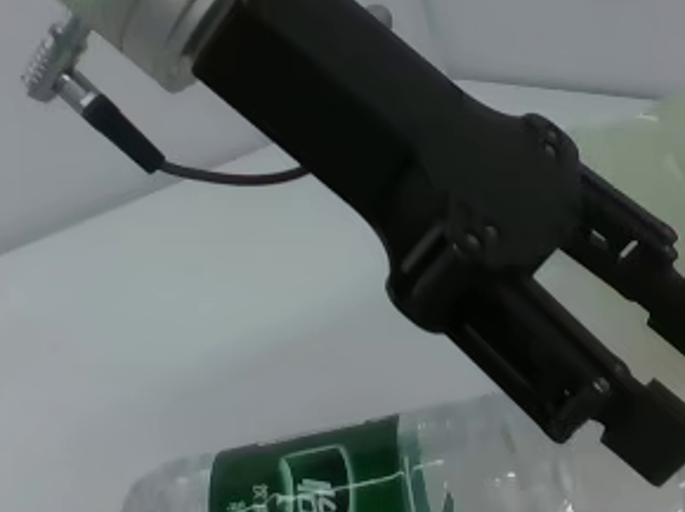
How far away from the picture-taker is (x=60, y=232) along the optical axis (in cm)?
92.0

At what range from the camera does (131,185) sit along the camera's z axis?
955 millimetres

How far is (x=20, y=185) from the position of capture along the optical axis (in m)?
0.920

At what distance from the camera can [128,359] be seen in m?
0.668

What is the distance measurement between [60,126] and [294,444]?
1.867ft

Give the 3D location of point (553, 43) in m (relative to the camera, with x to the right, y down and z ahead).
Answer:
(0.133, -0.134, 0.896)

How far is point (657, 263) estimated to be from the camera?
0.357 metres

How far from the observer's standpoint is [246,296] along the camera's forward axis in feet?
2.316

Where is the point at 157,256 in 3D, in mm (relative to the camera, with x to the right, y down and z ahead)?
(-105, 0, 812)

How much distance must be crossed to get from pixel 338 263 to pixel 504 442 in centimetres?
33.4

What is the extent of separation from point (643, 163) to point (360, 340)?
142 mm

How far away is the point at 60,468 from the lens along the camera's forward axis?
1.882ft

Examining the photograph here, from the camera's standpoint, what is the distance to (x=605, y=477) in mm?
382

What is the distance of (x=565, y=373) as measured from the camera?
0.309m

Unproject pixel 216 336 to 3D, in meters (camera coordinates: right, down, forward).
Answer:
(-0.059, 0.037, 0.664)

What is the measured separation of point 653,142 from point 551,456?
25.6cm
